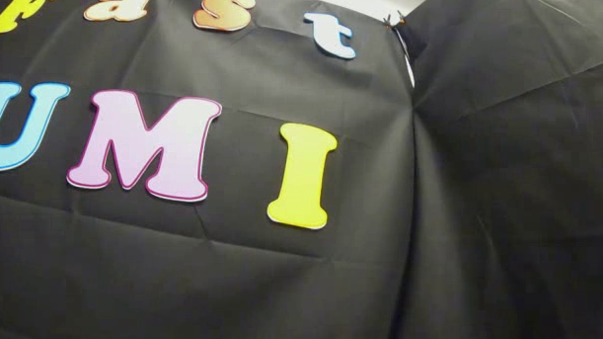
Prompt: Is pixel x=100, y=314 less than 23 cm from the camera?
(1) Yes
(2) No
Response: 2

